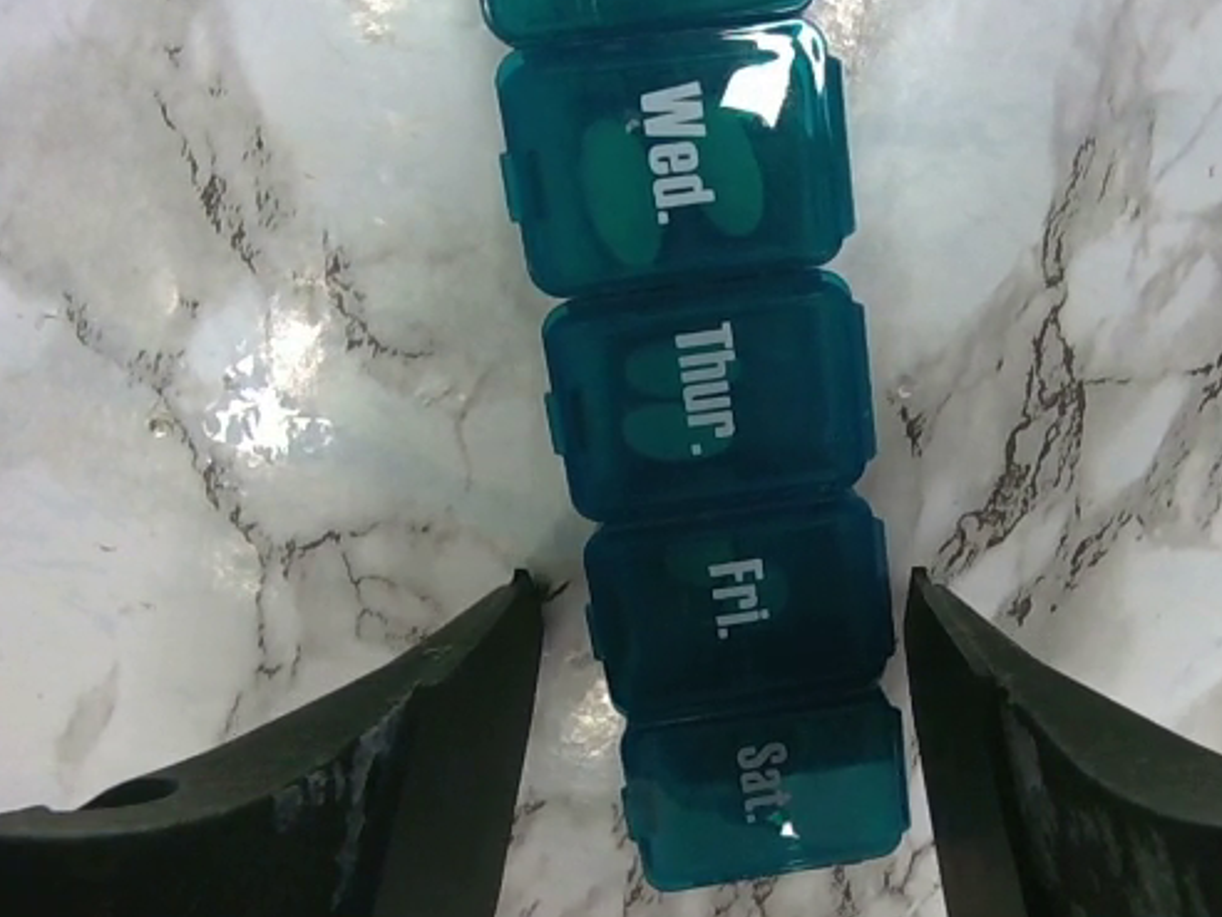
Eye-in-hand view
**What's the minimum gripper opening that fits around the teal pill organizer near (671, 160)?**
Approx. 1.1 inches

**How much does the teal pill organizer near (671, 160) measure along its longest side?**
Approx. 1.6 inches

